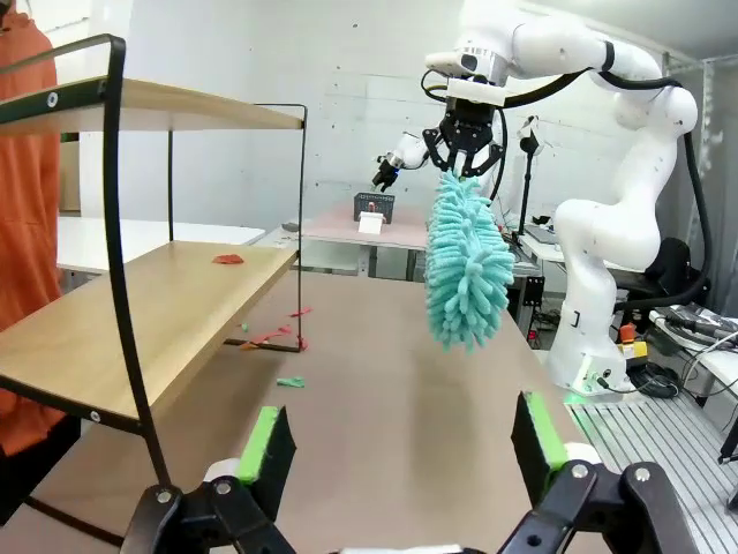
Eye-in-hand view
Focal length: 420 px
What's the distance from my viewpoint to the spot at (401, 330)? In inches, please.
28.9in.

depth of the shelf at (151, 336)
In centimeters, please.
29.6cm.

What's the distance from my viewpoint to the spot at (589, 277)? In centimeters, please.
76.6cm.

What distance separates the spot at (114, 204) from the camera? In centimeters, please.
16.6cm.

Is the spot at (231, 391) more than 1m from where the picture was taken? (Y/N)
N.

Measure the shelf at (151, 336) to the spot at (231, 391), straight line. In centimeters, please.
23.6cm.

